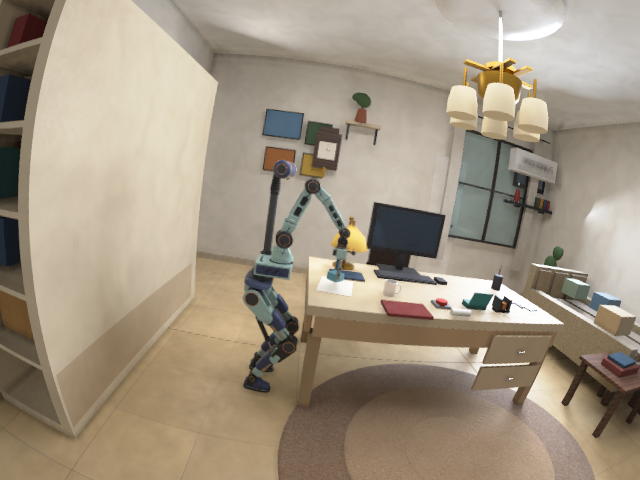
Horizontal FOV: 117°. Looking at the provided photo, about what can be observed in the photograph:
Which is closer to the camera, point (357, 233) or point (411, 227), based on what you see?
point (357, 233)

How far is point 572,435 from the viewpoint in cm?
151.4

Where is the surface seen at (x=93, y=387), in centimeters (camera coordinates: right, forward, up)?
(-130.2, 133.6, -84.8)

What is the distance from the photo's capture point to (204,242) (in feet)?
15.21

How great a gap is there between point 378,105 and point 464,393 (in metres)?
3.89

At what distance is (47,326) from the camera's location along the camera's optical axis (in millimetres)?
989

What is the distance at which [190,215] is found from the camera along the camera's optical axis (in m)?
2.81

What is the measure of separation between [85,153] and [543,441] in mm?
3278

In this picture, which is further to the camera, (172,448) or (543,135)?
(543,135)

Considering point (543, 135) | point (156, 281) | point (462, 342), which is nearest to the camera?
point (462, 342)

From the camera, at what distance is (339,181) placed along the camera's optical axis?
177.69 inches

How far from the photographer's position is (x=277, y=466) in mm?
1336

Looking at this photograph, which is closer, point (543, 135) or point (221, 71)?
point (221, 71)

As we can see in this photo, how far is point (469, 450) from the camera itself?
1.50 m

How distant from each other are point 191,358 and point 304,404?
3.129 feet

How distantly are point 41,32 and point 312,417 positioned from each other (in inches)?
108.47

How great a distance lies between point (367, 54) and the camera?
11.732 ft

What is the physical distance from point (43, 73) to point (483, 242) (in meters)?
5.39

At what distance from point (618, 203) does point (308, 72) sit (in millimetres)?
4910

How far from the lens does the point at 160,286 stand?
229.8 cm

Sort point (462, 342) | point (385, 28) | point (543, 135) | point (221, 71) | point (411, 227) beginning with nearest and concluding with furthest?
point (462, 342)
point (411, 227)
point (385, 28)
point (221, 71)
point (543, 135)

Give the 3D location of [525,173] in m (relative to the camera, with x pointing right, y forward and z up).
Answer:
(3.283, 4.198, 1.062)

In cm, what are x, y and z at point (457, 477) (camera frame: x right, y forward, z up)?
(77.2, 129.0, -133.4)
